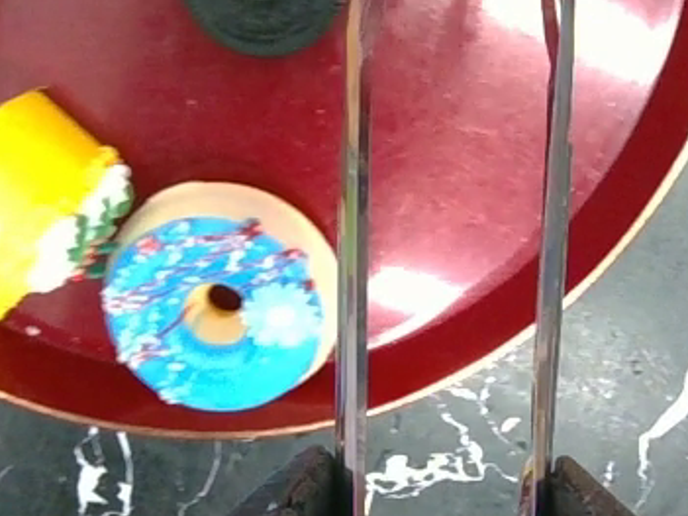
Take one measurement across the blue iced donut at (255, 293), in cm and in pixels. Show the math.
True span ≈ 6.6 cm
Edge pixels: (218, 185), (218, 411)
Span in pixels = 411 − 185 = 226 px
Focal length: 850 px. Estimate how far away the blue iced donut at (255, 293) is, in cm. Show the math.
Distance from the camera = focal length × true span / span in pixels = 850 × 6.6 / 226 = 24.8 cm
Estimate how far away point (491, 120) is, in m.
0.256
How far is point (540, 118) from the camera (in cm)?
25.7
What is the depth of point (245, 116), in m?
0.250
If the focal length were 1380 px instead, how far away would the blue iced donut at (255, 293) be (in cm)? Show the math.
Distance from the camera = focal length × true span / span in pixels = 1380 × 6.6 / 226 = 40.3 cm
